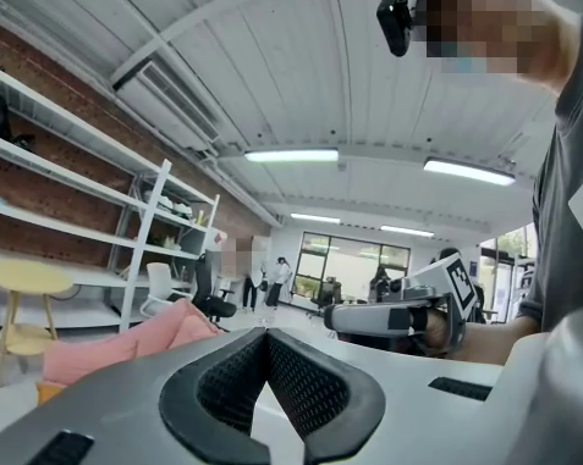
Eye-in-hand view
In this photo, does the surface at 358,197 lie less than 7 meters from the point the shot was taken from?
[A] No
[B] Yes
[B]

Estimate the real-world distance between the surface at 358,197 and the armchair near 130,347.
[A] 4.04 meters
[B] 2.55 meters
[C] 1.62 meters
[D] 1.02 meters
[A]

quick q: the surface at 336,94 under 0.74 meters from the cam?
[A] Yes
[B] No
[B]

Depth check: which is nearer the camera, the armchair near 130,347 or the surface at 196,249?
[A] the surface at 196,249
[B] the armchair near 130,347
[B]

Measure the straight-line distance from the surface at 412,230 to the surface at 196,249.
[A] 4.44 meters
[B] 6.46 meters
[A]

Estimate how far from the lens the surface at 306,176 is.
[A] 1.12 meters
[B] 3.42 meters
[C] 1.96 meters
[B]

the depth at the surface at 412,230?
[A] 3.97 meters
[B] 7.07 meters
[A]

